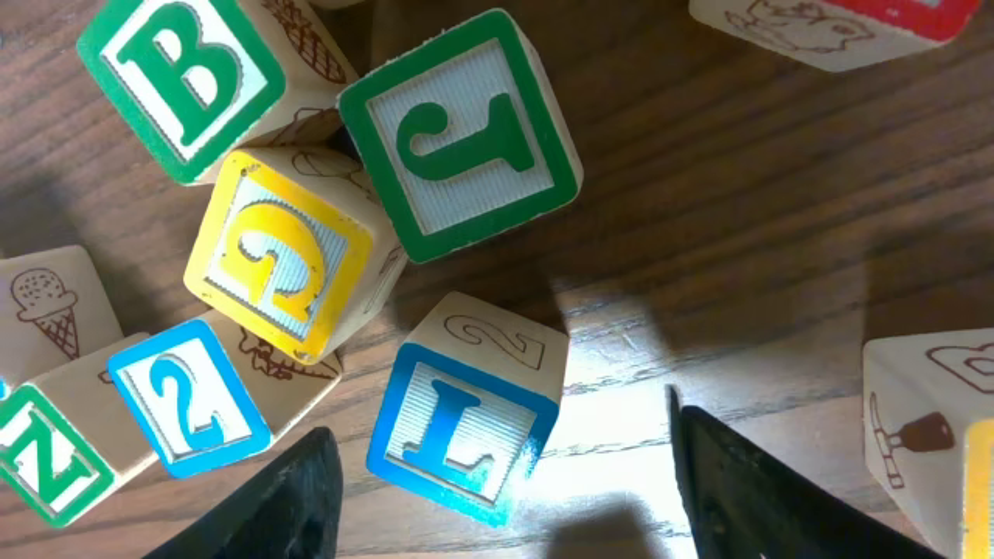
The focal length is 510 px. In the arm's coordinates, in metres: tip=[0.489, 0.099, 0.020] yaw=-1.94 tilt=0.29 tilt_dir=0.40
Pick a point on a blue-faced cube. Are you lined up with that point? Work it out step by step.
Blue-faced cube: pixel (180, 387)
Where the gripper would land: (491, 462)
Offset right in the image ≈ -0.063 m
Offset up in the image ≈ 0.011 m
Image right, in the arm's axes = (cos(yaw), sin(yaw)) = (cos(-1.94), sin(-1.94)) = (-0.361, -0.933)
Image up, in the arm's axes = (-sin(yaw), cos(yaw)) = (0.933, -0.361)
Move = offset right × image right + offset up × image up = -0.063 × (-0.361, -0.933) + 0.011 × (0.933, -0.361) = (0.033, 0.055) m
Target = tip + move = (0.489, 0.099) + (0.033, 0.055) = (0.522, 0.154) m
Distance to move = √(0.033² + 0.055²) = 0.064 m
Lined up (within 0.02 m)? 0.064 ≥ 0.02, so no
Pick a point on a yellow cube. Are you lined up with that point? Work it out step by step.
Yellow cube: pixel (298, 258)
Where the gripper would land: (491, 462)
Offset right in the image ≈ -0.034 m
Offset up in the image ≈ 0.038 m
Image right, in the arm's axes = (cos(yaw), sin(yaw)) = (cos(-1.94), sin(-1.94)) = (-0.361, -0.933)
Image up, in the arm's axes = (-sin(yaw), cos(yaw)) = (0.933, -0.361)
Move = offset right × image right + offset up × image up = -0.034 × (-0.361, -0.933) + 0.038 × (0.933, -0.361) = (0.048, 0.018) m
Target = tip + move = (0.489, 0.099) + (0.048, 0.018) = (0.537, 0.117) m
Distance to move = √(0.048² + 0.018²) = 0.051 m
Lined up (within 0.02 m)? 0.051 ≥ 0.02, so no
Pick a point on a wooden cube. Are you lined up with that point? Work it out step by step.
Wooden cube: pixel (474, 388)
Where the gripper would land: (491, 462)
Offset right in the image ≈ -0.002 m
Offset up in the image ≈ 0.016 m
Image right, in the arm's axes = (cos(yaw), sin(yaw)) = (cos(-1.94), sin(-1.94)) = (-0.361, -0.933)
Image up, in the arm's axes = (-sin(yaw), cos(yaw)) = (0.933, -0.361)
Move = offset right × image right + offset up × image up = -0.002 × (-0.361, -0.933) + 0.016 × (0.933, -0.361) = (0.016, -0.004) m
Target = tip + move = (0.489, 0.099) + (0.016, -0.004) = (0.505, 0.095) m
Distance to move = √(0.016² + (-0.004)²) = 0.016 m
Lined up (within 0.02 m)? 0.016 < 0.02, so yes
